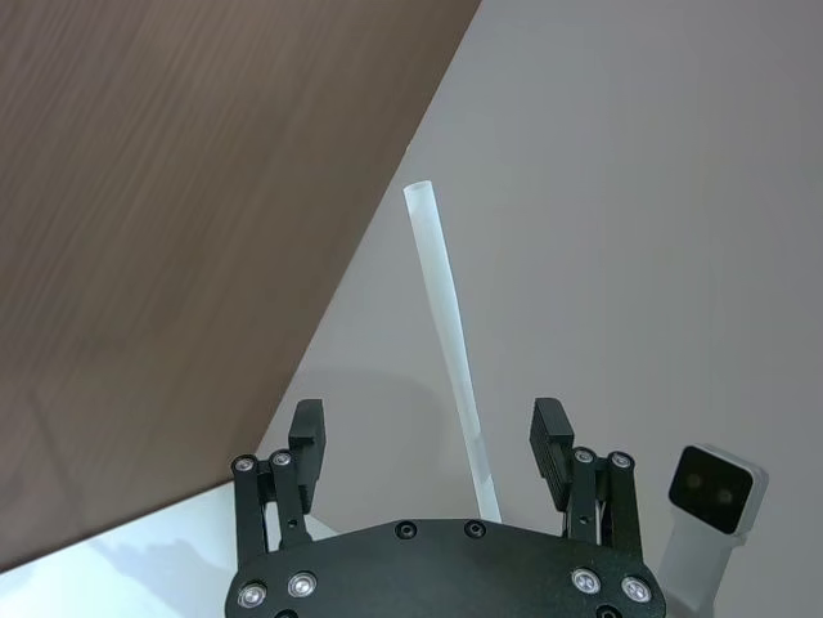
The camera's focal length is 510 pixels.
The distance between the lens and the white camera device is 294 millimetres.
